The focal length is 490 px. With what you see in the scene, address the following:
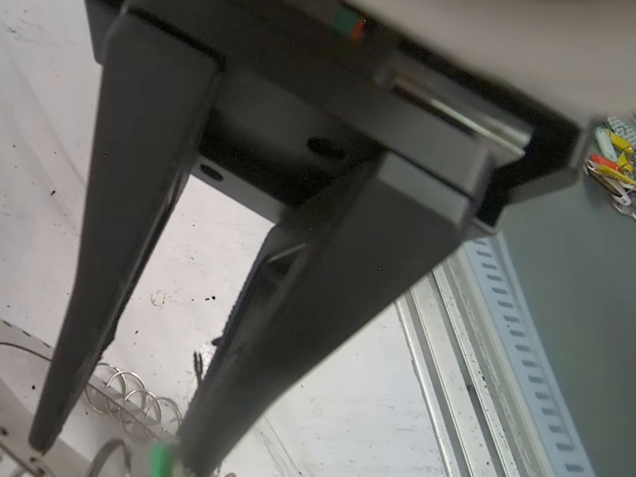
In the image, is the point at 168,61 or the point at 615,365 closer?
the point at 168,61

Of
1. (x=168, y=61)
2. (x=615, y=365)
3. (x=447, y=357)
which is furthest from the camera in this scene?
(x=615, y=365)

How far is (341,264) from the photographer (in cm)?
9.2

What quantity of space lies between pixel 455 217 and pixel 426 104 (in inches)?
0.83

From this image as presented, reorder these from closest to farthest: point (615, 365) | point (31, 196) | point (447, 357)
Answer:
point (31, 196), point (447, 357), point (615, 365)

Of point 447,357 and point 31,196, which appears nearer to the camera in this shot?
point 31,196

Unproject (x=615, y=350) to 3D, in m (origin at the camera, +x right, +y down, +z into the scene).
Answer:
(0.232, 0.087, 0.498)

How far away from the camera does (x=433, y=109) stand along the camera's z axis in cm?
10.0

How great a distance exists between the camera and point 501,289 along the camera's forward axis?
45.4 centimetres

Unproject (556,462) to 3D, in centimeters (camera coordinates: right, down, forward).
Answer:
(14.6, 13.7, 38.1)

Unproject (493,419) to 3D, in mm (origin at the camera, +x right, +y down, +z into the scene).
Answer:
(106, 110, 368)

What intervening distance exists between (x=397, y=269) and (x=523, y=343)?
0.370 meters

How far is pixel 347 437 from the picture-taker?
290mm

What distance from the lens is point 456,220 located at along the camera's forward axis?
0.307 feet

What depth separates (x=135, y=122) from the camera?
0.266ft

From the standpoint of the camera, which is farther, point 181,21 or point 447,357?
point 447,357

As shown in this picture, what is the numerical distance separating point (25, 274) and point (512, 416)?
32.7 centimetres

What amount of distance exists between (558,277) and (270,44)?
479 mm

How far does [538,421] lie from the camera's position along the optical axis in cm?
39.3

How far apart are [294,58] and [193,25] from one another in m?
0.018

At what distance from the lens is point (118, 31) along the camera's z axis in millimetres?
78

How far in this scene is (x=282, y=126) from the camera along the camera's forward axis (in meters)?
0.097

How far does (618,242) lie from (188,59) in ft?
2.054
